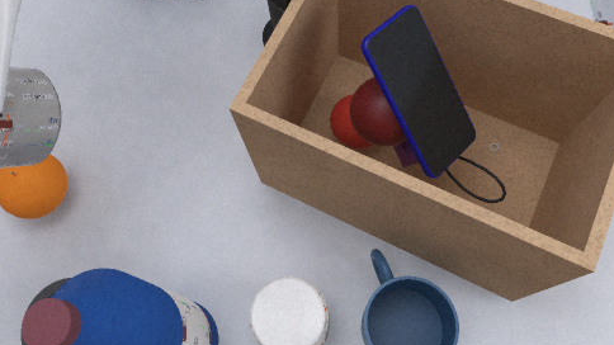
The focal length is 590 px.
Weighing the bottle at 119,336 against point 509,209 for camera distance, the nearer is the bottle at 119,336.
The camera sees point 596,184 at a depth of 48 cm.
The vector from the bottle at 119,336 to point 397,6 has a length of 40 cm.
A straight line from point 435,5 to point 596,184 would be 21 cm long.
